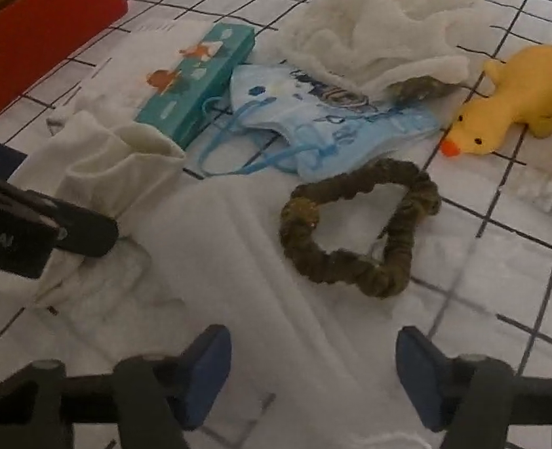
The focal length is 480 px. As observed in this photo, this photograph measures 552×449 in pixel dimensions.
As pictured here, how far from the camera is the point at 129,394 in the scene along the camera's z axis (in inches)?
3.12

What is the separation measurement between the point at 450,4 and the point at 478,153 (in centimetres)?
13.7

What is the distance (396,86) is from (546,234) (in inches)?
4.35

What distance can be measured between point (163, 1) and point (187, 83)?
0.174 meters

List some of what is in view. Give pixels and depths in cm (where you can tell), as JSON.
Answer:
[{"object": "brown scrunchie", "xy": [360, 227], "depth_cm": 21.1}, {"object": "clear plastic sheet", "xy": [261, 248]}]

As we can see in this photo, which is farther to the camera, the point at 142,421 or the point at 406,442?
the point at 406,442

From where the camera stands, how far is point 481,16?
28.3cm

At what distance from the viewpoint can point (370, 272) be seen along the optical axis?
6.92 inches

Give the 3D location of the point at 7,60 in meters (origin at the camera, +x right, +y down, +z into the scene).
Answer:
(-0.189, -0.112, 0.290)

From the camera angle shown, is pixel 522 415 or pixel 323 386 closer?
pixel 522 415

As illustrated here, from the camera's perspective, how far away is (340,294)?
191 millimetres

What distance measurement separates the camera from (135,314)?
19.3 centimetres

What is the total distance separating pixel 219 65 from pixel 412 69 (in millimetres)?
109

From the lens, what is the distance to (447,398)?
87 millimetres

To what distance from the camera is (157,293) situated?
0.198 meters

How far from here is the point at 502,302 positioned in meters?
0.181

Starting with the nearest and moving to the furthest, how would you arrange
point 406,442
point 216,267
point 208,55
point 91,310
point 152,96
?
point 406,442, point 216,267, point 91,310, point 152,96, point 208,55

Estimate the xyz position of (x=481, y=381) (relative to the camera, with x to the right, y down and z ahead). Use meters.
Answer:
(0.037, 0.029, 0.080)
